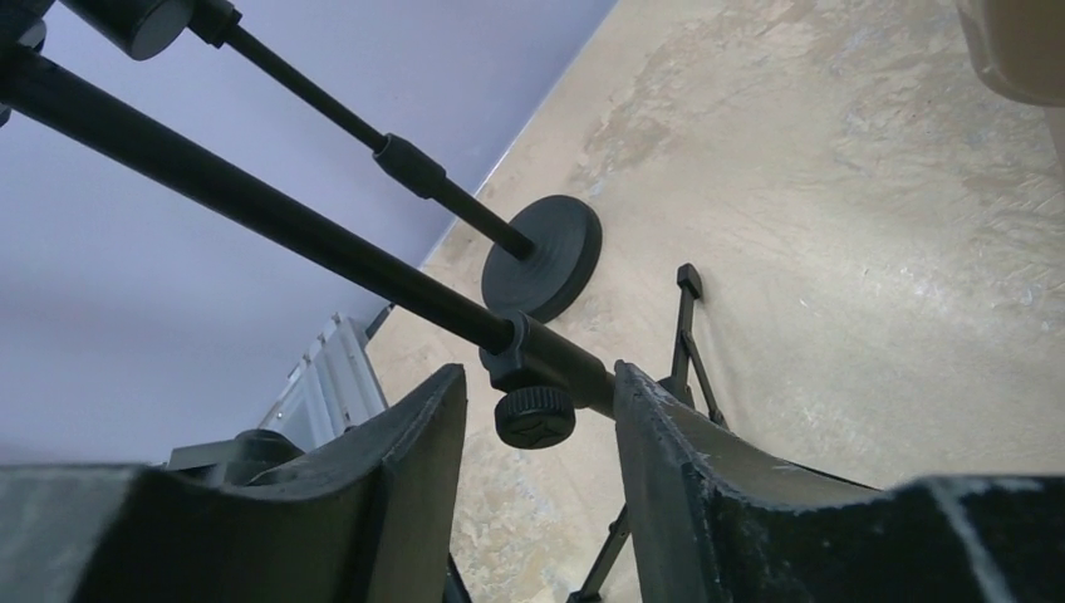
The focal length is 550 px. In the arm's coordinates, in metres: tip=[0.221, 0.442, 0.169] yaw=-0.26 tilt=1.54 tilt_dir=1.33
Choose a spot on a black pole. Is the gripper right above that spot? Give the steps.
Black pole: pixel (45, 93)
Spot straight below the gripper: (542, 409)
Gap right in the picture ≈ -0.007 m
Gap up in the picture ≈ 0.010 m
Picture right, in the arm's axes = (cos(yaw), sin(yaw)) = (cos(-0.26), sin(-0.26)) = (0.966, -0.257)
Picture up, in the arm's axes = (-sin(yaw), cos(yaw)) = (0.257, 0.966)
Move = gap right × picture right + gap up × picture up = -0.007 × (0.966, -0.257) + 0.010 × (0.257, 0.966) = (-0.004, 0.011) m
Goal = tip + move = (0.221, 0.442) + (-0.004, 0.011) = (0.217, 0.453) m
Distance to move = √((-0.004)² + 0.011²) = 0.012 m
Lined up (within 0.02 m)? 0.012 < 0.02, so yes
